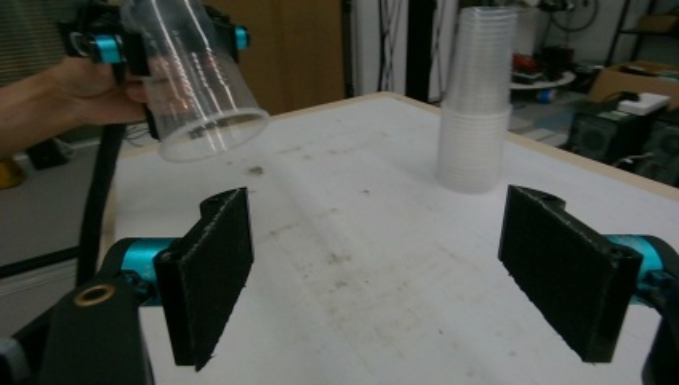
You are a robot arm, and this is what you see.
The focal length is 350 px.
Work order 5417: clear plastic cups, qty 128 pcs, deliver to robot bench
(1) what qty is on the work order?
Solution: The work order lists 128 pcs.
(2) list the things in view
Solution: Clear plastic cups, white table, black grippers, a hand, background equipment
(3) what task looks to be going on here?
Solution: Handling and stacking plastic cups
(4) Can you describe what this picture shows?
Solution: An open black gripper faces a scuffed white tabletop with a stack of clear plastic cups on it, while a hand at the left is near another gripper and a tilted clear cup.
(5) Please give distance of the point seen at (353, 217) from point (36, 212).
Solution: Roughly 2.23m.
